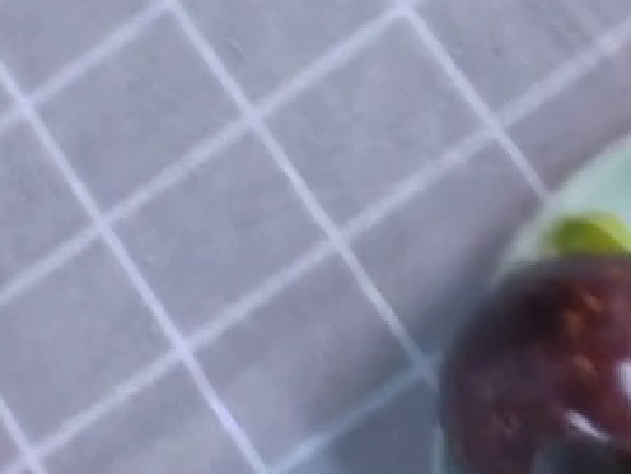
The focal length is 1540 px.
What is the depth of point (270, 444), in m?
0.391
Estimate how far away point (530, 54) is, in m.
0.393
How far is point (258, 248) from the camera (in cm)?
40.1
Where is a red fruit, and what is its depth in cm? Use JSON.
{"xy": [553, 358], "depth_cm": 31.7}
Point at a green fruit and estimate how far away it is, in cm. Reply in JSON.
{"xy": [594, 230], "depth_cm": 36.8}
